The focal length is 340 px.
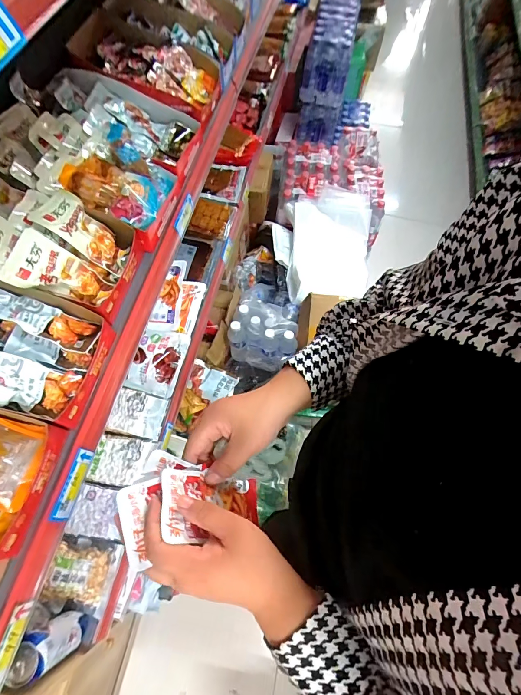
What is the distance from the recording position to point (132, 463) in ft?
2.518

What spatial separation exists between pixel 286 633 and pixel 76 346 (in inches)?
15.22

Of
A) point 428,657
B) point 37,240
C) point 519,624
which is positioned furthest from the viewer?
point 37,240

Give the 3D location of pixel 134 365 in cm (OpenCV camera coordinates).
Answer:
(-32.0, 4.5, 86.0)

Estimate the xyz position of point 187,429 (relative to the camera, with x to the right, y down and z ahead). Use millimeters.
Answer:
(-236, 263, 1092)

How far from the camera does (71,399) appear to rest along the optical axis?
0.448m

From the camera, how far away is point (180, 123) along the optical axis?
68.7 centimetres

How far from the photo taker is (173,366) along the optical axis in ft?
2.915

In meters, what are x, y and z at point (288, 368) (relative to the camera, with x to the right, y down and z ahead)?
(0.031, 0.024, 0.384)

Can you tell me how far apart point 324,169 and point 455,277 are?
1303 mm

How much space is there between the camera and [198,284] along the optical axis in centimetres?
97.3

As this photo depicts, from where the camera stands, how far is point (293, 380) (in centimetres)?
37.2

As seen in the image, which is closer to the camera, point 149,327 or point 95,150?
point 95,150

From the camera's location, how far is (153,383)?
855mm

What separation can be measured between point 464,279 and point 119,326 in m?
0.479

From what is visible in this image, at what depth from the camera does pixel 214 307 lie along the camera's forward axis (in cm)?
118.8

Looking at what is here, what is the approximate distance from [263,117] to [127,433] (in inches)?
50.22

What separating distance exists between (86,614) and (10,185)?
2.579ft

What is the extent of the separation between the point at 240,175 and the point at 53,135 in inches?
28.76

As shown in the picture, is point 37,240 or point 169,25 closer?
point 37,240

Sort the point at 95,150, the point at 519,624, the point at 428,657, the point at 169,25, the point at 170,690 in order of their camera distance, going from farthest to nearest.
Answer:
the point at 170,690 > the point at 169,25 > the point at 95,150 > the point at 428,657 > the point at 519,624

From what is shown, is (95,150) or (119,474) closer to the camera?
(95,150)

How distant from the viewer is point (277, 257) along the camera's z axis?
4.302 ft
